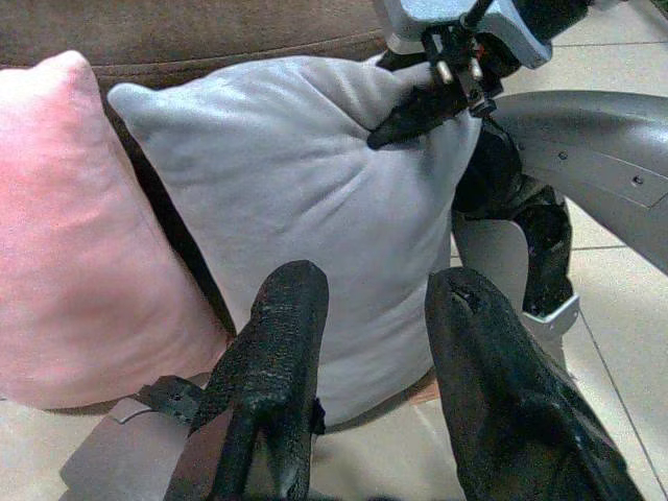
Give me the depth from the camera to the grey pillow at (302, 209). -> About 0.286 meters
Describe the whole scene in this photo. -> Two soft pillows, one pink and one light grey, rest against a brown padded surface above a pale tiled floor. Two dark gripper fingers reach in from the bottom edge. At the upper right, another grey and black robotic gripper is touching the grey pillow, next to a curved grey part.
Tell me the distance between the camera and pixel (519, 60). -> About 0.230 meters
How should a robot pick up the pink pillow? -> Pinch a corner or edge of the soft fabric firmly enough that it doesn't slip.
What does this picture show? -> A wrist camera view shows dark gripper fingers in front of a grey pillow, with a pink pillow to its left and another robotic gripper at the upper right.
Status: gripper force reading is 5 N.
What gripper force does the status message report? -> 5 N
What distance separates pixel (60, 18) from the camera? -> About 0.285 meters
